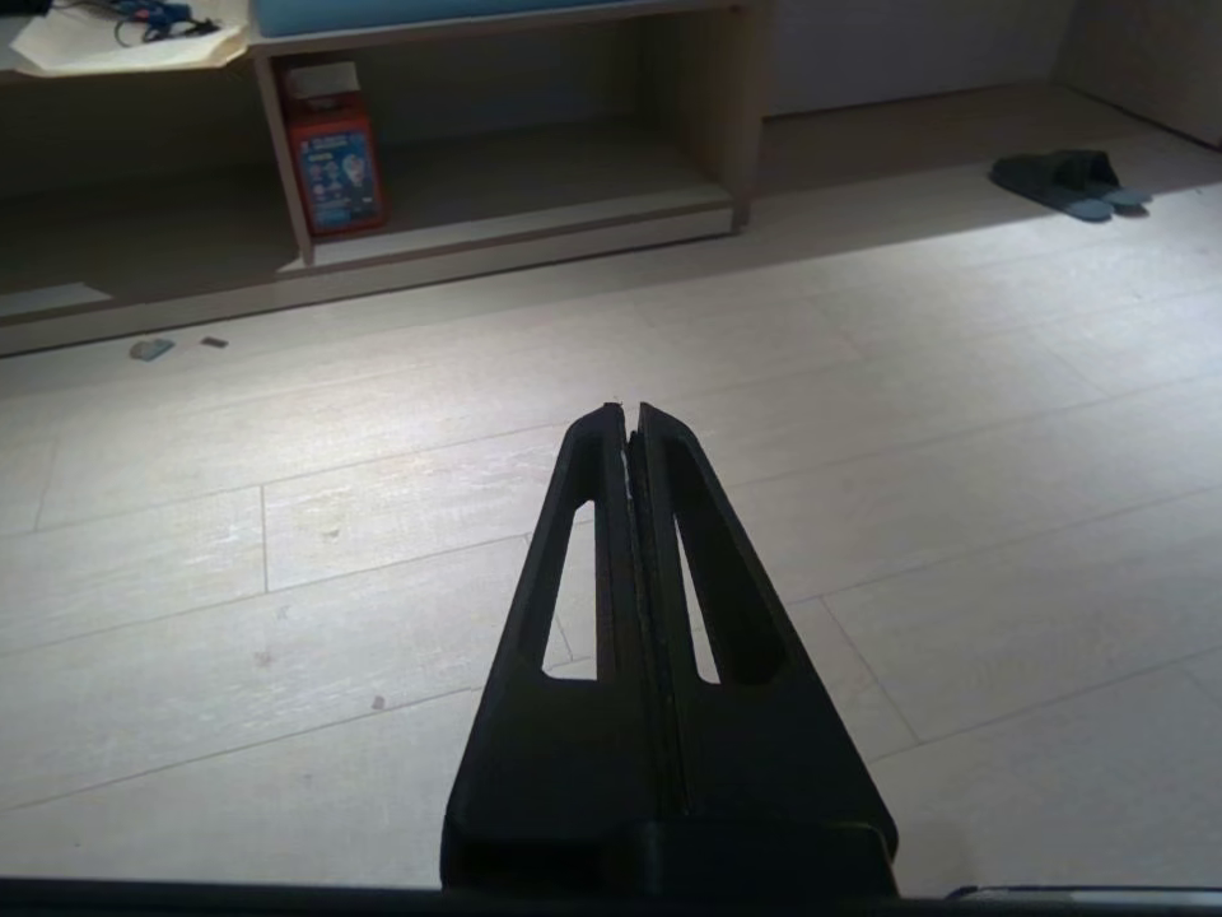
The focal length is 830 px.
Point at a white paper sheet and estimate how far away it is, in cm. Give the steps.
Position in the image: (69, 46)
Opposite edges: (15, 38), (247, 38)
Span in pixels = 247 - 15 = 232 px
Real span ~ 29.6 cm
Depth = focal length * real span / span in pixels = 830 * 29.6 / 232 = 105.9 cm
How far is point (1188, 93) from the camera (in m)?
1.875
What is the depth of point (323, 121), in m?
1.367
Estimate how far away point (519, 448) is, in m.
1.145
